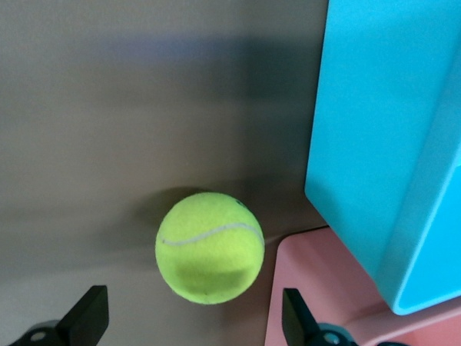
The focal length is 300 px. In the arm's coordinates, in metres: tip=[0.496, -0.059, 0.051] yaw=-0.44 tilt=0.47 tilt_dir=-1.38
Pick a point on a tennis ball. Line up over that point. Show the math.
Tennis ball: at (210, 247)
Where the gripper would land: (197, 294)
Offset right in the picture ≈ 0.010 m
Offset up in the picture ≈ 0.027 m
Picture right, in the arm's axes = (cos(yaw), sin(yaw)) = (cos(-0.44), sin(-0.44)) = (0.905, -0.426)
Picture up, in the arm's axes = (-sin(yaw), cos(yaw)) = (0.426, 0.905)
Move = offset right × picture right + offset up × picture up = 0.010 × (0.905, -0.426) + 0.027 × (0.426, 0.905) = (0.021, 0.020) m
Target = tip + move = (0.496, -0.059) + (0.021, 0.020) = (0.517, -0.039) m
Length of the move = √(0.021² + 0.020²) = 0.029 m
Lined up to begin with (within 0.02 m)? 0.029 ≥ 0.02, so no
